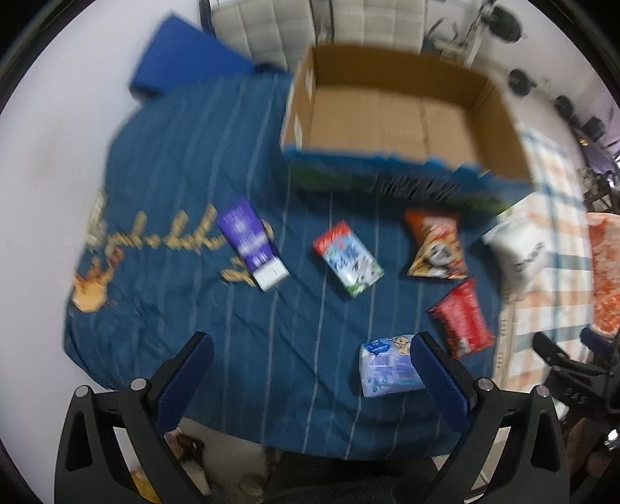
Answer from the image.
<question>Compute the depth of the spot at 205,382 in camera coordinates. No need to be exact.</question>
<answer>30cm, roughly.</answer>
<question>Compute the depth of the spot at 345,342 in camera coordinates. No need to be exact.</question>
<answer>29cm, roughly.</answer>
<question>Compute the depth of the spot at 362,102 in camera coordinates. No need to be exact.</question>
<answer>35cm, roughly.</answer>
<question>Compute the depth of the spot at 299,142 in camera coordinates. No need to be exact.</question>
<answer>29cm, roughly.</answer>
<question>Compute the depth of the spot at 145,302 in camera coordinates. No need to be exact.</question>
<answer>33cm, roughly.</answer>
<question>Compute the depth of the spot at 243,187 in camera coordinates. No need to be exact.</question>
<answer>34cm, roughly.</answer>
